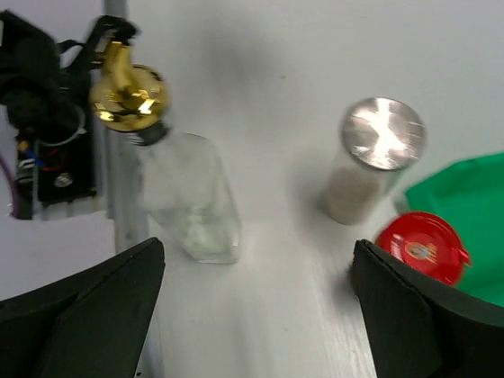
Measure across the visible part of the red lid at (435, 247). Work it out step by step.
Real size ≈ 6.0 cm
Edges: (393, 222), (464, 265)
Size in pixels = √((464 − 393)² + (265 − 222)²) = 83 px
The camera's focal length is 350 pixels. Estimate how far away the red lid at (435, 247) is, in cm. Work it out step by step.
Depth = focal length × real size ÷ size in pixels = 350 × 6.0 ÷ 83 = 25.3 cm
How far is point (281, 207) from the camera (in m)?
0.424
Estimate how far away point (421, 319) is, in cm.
8.3
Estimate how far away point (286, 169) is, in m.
0.442
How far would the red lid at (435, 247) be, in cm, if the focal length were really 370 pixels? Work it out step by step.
Depth = focal length × real size ÷ size in pixels = 370 × 6.0 ÷ 83 = 26.7 cm
